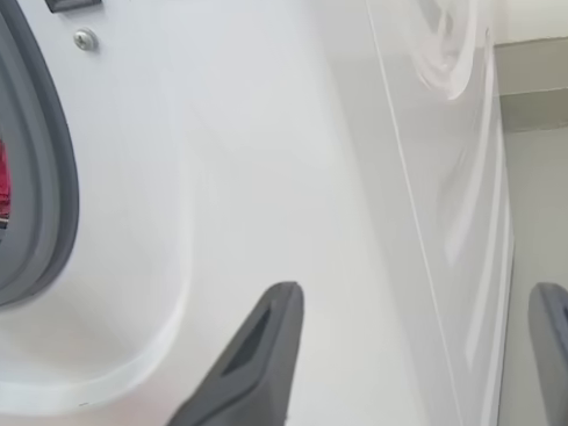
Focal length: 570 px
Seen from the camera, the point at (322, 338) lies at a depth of 25.0 cm.
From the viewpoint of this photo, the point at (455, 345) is 33.0 cm away.
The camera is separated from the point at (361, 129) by 19.8 cm.
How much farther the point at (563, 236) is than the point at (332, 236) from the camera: 43.8 cm.
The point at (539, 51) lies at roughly 90.1 cm from the camera.
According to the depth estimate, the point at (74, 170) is 27.1 cm from the camera.
